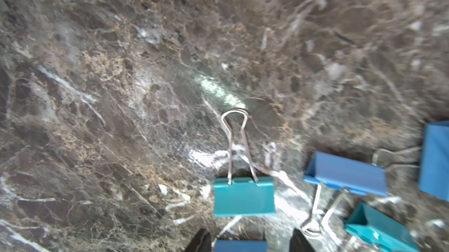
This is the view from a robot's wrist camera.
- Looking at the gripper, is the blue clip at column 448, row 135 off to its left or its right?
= right
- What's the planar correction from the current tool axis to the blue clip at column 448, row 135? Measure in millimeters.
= right: 131 and up: 36
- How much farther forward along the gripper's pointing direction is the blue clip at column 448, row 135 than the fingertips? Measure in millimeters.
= 43
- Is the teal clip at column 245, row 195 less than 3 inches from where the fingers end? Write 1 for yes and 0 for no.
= 1
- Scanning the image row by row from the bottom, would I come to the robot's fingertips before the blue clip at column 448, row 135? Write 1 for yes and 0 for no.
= 1
